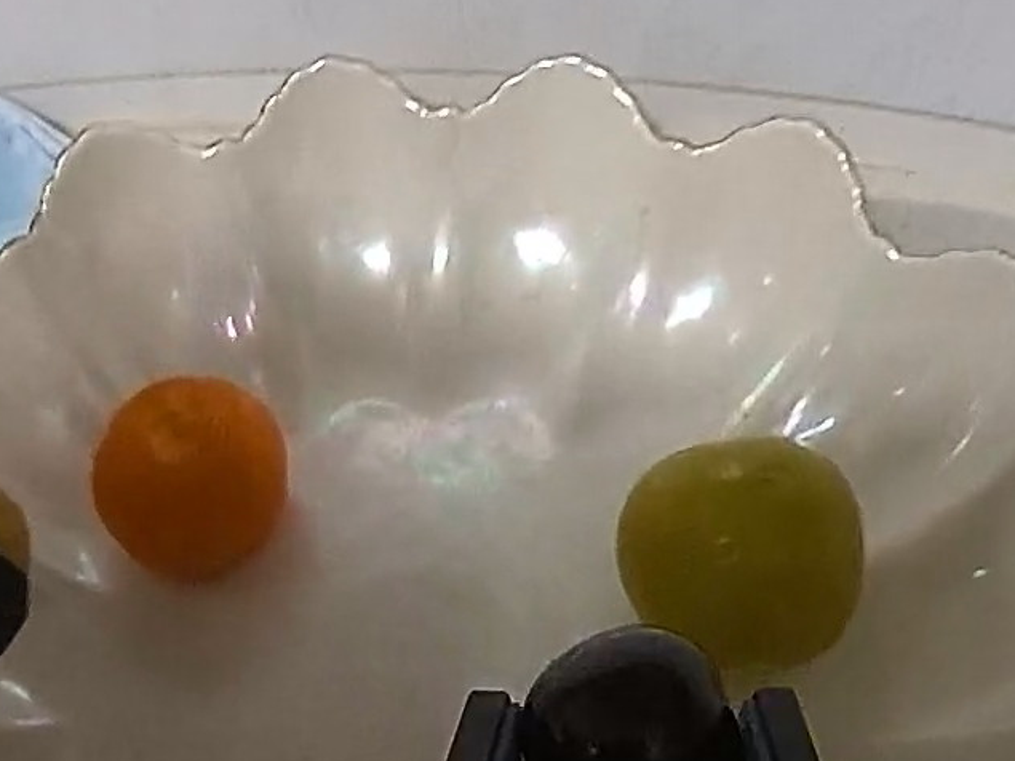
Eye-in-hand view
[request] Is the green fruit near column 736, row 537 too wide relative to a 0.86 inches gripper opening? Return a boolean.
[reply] true
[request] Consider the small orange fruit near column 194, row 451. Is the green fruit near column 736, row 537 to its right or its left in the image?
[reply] right
